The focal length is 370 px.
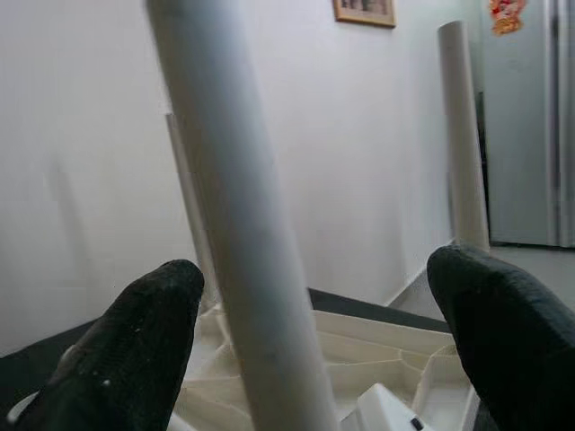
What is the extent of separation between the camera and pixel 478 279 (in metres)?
0.078

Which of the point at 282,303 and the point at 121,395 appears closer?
the point at 121,395

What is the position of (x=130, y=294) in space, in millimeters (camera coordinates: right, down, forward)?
(-33, 16, 76)

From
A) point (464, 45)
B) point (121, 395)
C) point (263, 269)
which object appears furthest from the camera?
point (464, 45)

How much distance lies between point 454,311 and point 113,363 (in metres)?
0.072

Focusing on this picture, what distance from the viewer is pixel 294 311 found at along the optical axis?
0.083 meters

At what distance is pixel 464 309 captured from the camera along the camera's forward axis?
81 millimetres

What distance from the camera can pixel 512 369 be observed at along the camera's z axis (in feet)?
0.221

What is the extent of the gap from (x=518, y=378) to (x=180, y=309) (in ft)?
0.225

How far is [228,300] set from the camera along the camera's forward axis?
8.6 cm

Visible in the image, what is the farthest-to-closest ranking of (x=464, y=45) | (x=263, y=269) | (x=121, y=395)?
(x=464, y=45), (x=263, y=269), (x=121, y=395)

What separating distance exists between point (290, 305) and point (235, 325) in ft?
0.047

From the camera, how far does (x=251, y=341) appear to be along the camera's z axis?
84mm

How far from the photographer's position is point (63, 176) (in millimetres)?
745

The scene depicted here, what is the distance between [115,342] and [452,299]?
0.236ft

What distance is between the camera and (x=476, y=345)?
7.7 centimetres

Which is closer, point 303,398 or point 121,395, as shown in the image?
point 121,395

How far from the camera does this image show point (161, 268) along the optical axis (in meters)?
0.092

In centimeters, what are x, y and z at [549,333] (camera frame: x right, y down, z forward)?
(4.4, 2.0, 6.1)

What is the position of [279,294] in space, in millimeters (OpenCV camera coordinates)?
(-2, 17, 82)

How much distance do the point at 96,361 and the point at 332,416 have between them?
5.9 cm

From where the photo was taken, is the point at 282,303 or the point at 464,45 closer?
the point at 282,303

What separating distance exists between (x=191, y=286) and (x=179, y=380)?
0.069ft
